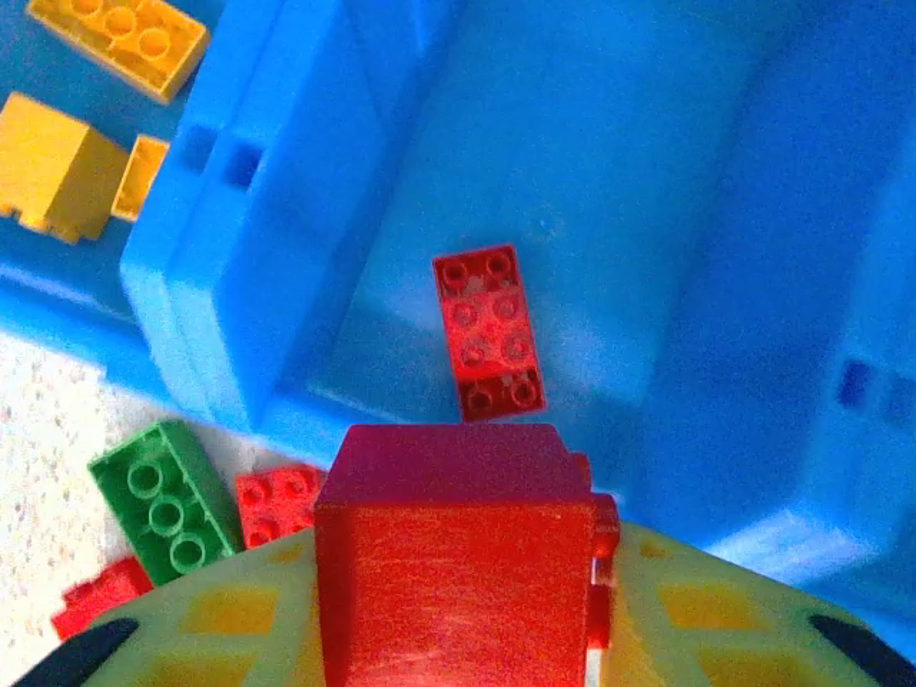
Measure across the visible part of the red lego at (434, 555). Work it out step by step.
Actual size ≈ 4.0 cm
Edges: (317, 555), (611, 555)
Apparent size = 611 - 317 = 294 px
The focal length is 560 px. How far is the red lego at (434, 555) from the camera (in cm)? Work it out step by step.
Distance = focal length * actual size / apparent size = 560 * 4.0 / 294 = 7.6 cm
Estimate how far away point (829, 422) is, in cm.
11.9
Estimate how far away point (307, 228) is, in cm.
15.7
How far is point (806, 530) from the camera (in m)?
0.12
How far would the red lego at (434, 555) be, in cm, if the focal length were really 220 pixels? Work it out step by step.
Distance = focal length * actual size / apparent size = 220 * 4.0 / 294 = 3.0 cm
